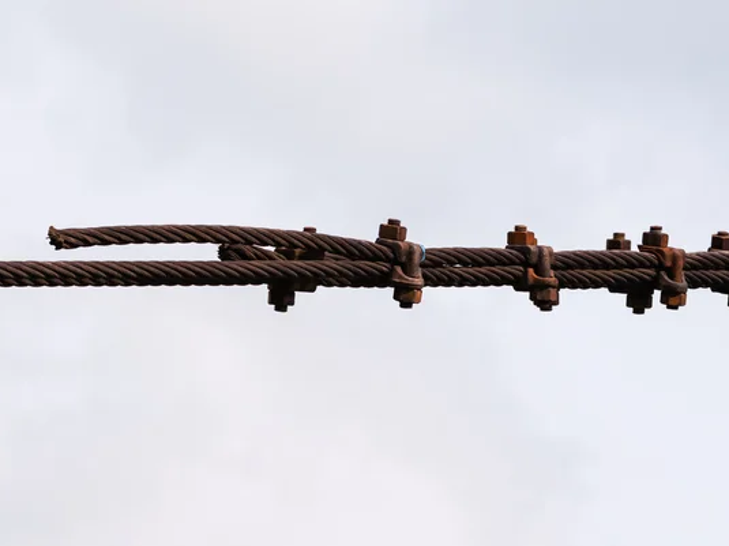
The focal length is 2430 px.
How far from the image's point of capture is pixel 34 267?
15038 millimetres

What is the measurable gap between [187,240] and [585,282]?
2834 millimetres

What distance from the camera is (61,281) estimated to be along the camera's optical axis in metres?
15.1

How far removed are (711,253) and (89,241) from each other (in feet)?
14.6

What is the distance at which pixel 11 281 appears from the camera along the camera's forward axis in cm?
1501

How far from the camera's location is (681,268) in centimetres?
1657

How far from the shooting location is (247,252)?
1556 centimetres

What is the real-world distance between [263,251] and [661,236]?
285 centimetres

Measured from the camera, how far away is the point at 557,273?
16271 mm

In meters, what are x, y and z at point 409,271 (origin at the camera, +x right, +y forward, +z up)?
(0.29, 15.72, 0.01)

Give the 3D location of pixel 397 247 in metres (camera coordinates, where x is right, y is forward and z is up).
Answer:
(0.21, 15.71, 0.17)

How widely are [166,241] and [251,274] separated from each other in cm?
59

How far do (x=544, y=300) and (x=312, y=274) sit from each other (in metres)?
1.63

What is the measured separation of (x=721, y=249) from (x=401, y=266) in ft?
8.30

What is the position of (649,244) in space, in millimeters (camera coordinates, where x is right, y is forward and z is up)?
(1955, 16680, 196)

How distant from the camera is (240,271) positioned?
15.4m

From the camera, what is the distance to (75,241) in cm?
1505

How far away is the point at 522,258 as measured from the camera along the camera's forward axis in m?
16.1
